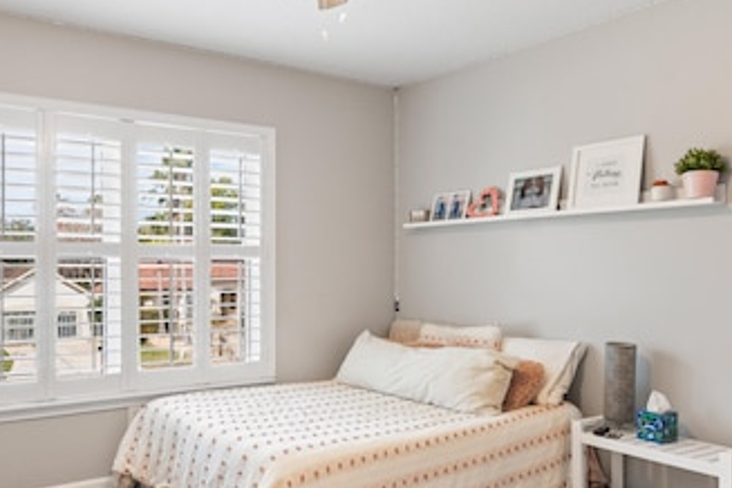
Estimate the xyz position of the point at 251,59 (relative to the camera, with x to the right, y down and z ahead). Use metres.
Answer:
(-0.72, -1.14, 3.96)

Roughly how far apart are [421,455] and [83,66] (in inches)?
101

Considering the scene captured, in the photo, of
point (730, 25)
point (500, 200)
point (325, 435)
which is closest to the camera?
point (325, 435)

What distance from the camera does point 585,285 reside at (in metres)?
3.73

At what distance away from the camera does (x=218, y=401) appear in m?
3.27

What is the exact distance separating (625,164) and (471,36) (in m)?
1.06

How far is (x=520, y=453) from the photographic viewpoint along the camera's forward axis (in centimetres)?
320

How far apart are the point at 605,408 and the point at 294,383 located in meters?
1.71

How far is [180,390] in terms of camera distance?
11.7 ft

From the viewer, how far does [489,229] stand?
420cm

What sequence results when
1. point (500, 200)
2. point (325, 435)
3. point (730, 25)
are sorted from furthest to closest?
1. point (500, 200)
2. point (730, 25)
3. point (325, 435)

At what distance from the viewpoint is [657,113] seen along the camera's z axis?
349 centimetres

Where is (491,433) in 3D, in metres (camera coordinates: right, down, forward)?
(0.55, 0.87, 3.09)

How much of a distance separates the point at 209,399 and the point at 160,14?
1997mm

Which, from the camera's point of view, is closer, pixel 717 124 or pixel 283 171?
pixel 717 124

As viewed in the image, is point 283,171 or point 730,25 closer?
point 730,25

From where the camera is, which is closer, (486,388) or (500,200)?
(486,388)

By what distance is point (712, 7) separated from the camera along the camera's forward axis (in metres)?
3.32

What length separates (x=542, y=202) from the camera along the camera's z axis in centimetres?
386

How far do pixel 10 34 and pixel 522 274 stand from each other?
311cm

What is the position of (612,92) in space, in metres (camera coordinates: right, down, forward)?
(1.21, -0.77, 3.66)

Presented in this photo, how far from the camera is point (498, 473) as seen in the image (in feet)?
10.1

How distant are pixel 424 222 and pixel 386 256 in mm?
434
